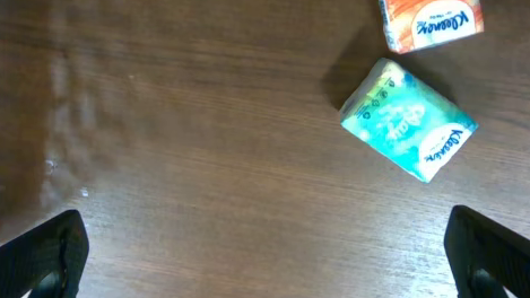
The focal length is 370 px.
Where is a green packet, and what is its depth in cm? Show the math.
Pixel: (397, 114)
Edges: (383, 155), (430, 88)
Apparent span = sqrt((430 - 383)**2 + (155 - 88)**2) = 82 px
Actual span ~ 5.2 cm
Depth = focal length * actual span / apparent span = 370 * 5.2 / 82 = 23.5 cm
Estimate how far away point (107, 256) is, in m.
0.313
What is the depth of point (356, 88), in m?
0.262
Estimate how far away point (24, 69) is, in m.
0.276
